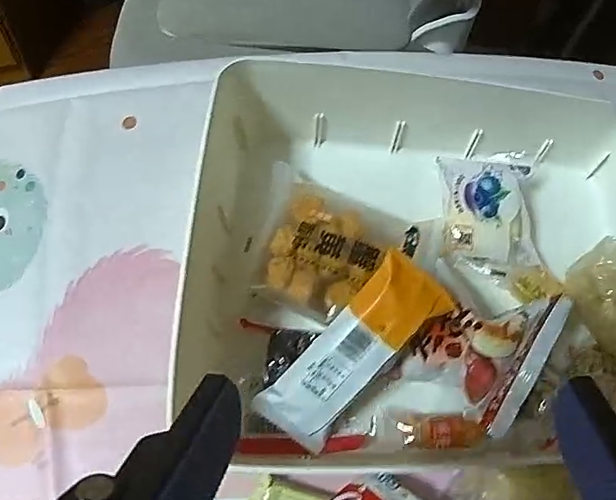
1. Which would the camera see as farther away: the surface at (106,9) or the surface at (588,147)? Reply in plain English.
It's the surface at (106,9).
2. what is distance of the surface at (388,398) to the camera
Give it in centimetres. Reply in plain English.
It's roughly 33.1 cm from the lens.
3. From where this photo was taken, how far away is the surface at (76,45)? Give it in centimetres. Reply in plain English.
About 129.4 cm.
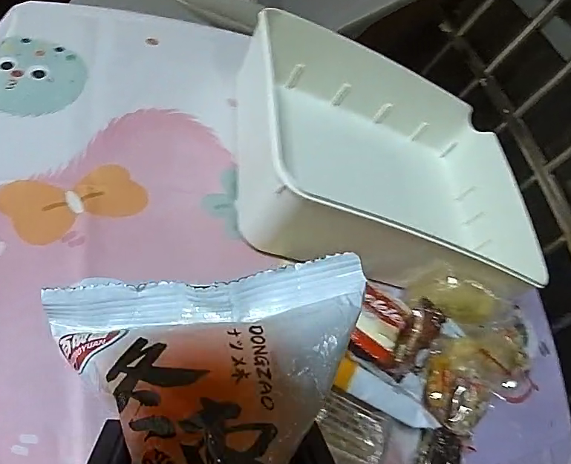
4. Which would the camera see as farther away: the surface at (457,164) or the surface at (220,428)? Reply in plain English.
It's the surface at (457,164).
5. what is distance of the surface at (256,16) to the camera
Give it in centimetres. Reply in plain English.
It's roughly 54.5 cm from the lens.
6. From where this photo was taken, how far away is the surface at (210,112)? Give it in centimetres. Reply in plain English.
About 43.1 cm.
